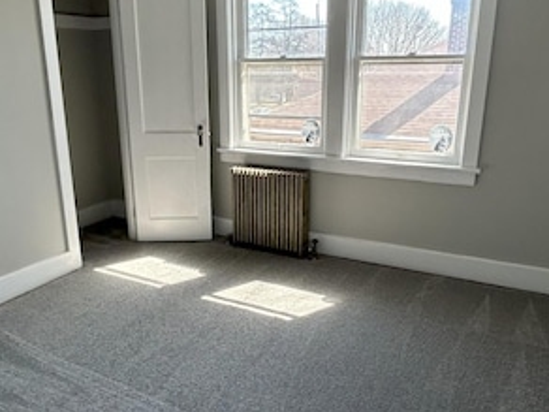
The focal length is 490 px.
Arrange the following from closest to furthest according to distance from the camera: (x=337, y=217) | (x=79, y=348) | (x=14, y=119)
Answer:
(x=79, y=348)
(x=14, y=119)
(x=337, y=217)

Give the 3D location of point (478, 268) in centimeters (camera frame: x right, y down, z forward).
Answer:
(136, 42, 334)

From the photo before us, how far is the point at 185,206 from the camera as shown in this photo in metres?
4.02

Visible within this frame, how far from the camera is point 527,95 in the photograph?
298 centimetres

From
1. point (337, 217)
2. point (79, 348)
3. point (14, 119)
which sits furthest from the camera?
point (337, 217)

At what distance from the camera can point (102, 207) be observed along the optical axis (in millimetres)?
4707

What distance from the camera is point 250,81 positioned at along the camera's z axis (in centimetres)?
385

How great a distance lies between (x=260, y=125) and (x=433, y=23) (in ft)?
4.75

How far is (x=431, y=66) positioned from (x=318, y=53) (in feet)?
2.63

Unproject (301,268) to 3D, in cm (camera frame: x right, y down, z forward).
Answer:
(19, 46, 359)

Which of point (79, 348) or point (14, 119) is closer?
point (79, 348)

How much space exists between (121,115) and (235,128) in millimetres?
912

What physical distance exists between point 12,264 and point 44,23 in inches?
61.4

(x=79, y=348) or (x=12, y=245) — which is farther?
(x=12, y=245)

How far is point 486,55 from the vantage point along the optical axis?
9.91ft

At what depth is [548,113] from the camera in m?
2.96

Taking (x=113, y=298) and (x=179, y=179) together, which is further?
(x=179, y=179)

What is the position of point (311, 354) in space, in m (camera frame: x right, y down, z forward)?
(0.18, 0.77, 2.51)

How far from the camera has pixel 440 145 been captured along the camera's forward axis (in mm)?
3332

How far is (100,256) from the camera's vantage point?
3792mm

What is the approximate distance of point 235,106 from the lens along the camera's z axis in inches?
154

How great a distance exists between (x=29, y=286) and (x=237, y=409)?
1.86m

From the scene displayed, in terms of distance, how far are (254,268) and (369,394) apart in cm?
152
